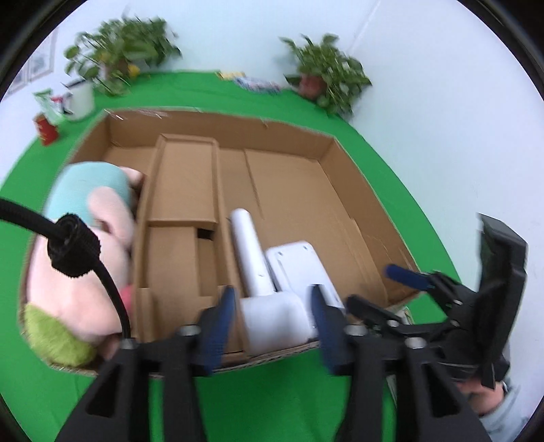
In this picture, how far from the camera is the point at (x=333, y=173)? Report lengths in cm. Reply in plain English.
Looking through the camera, the point at (x=333, y=173) is about 39.9 cm away.
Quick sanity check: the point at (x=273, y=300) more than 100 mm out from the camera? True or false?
true
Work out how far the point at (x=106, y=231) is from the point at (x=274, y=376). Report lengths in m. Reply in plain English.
The point at (x=106, y=231) and the point at (x=274, y=376) are 0.204 m apart.
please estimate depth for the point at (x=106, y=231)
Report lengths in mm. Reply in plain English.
Seen from the camera, the point at (x=106, y=231) lies at a depth of 121 mm.
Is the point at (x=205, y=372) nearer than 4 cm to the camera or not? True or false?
false
